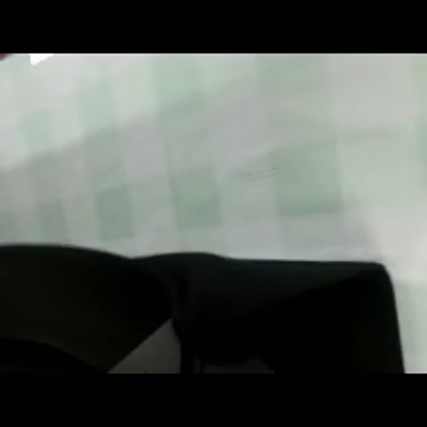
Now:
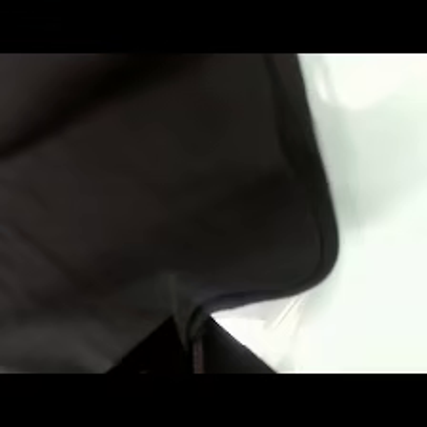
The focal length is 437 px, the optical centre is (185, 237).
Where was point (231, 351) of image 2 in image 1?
on the gripper
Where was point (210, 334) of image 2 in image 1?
on the gripper
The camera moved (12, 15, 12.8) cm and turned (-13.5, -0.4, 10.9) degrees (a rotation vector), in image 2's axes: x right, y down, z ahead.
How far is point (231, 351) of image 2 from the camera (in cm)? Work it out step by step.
In image 1: it moves with the camera, so can't triangulate
Depth ≈ 14.7 cm
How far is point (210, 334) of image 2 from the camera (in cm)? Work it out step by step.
In image 1: it moves with the camera, so can't triangulate
Depth ≈ 16.3 cm
